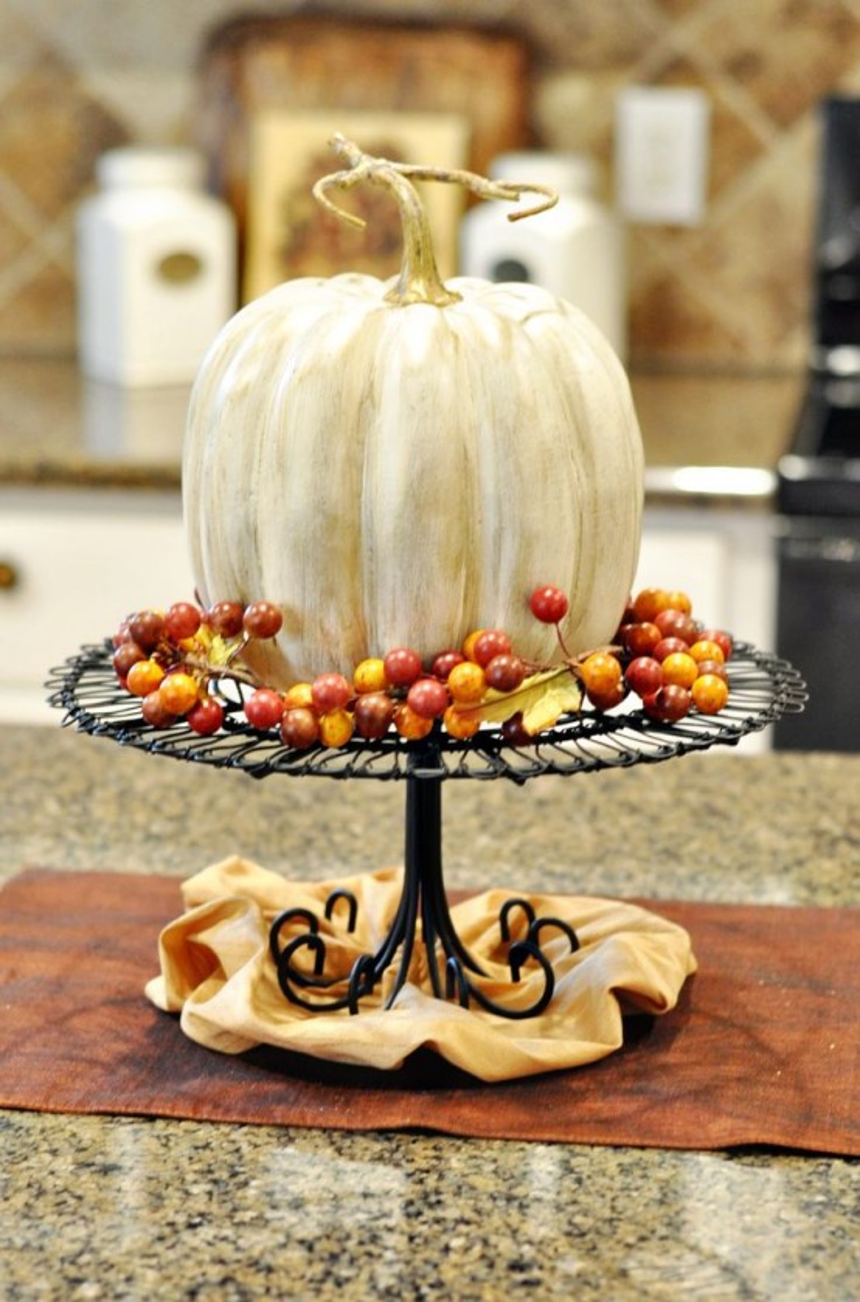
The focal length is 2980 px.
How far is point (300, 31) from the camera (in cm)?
293.6
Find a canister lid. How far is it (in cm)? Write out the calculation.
Pixel: (151, 168)
Endpoints: (97, 168), (204, 168)
Apparent span = 204 - 97 = 107 px
Physical span ~ 10.4 cm
Distance from the camera = focal length * physical span / apparent span = 2980 * 10.4 / 107 = 289.6 cm
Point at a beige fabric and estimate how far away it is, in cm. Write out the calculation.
Pixel: (384, 1038)
Endpoints: (160, 959), (677, 992)
Apparent span = sqrt((677 - 160)**2 + (992 - 959)**2) = 518 px
Physical span ~ 22.7 cm
Distance from the camera = focal length * physical span / apparent span = 2980 * 22.7 / 518 = 130.6 cm
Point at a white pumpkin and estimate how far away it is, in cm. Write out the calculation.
Pixel: (412, 463)
Endpoints: (188, 453), (640, 477)
Apparent span = sqrt((640 - 188)**2 + (477 - 453)**2) = 453 px
Physical span ~ 18.8 cm
Distance from the camera = focal length * physical span / apparent span = 2980 * 18.8 / 453 = 123.7 cm
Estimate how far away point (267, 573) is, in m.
1.248
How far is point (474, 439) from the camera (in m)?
1.227
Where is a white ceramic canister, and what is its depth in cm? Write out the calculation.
Pixel: (152, 269)
Endpoints: (143, 384), (159, 151)
Apparent span = sqrt((159 - 143)**2 + (384 - 151)**2) = 234 px
Physical span ~ 22.4 cm
Distance from the camera = focal length * physical span / apparent span = 2980 * 22.4 / 234 = 285.3 cm
